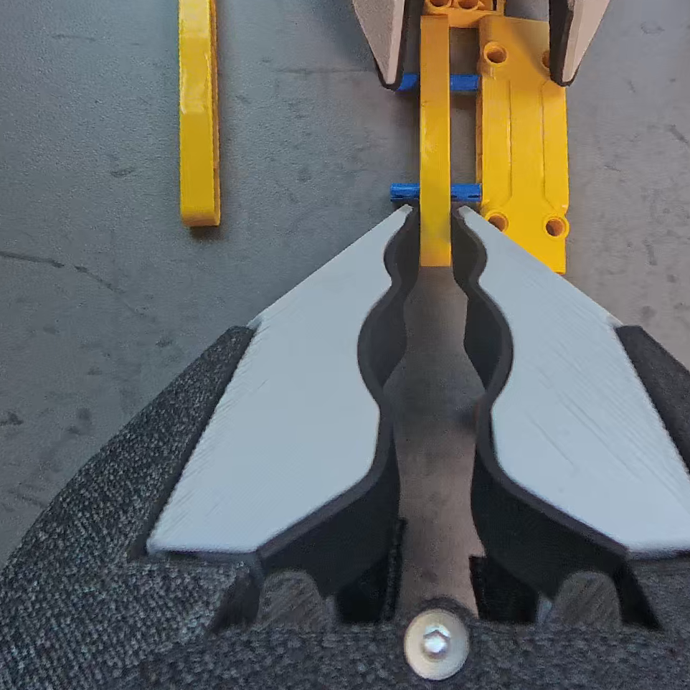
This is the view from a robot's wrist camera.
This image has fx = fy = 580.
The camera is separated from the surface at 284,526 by 7 centimetres.
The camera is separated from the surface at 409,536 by 15 centimetres.
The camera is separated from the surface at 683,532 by 6 centimetres.
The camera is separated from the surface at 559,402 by 8 centimetres.
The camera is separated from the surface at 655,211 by 15 centimetres.
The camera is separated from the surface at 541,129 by 14 centimetres.
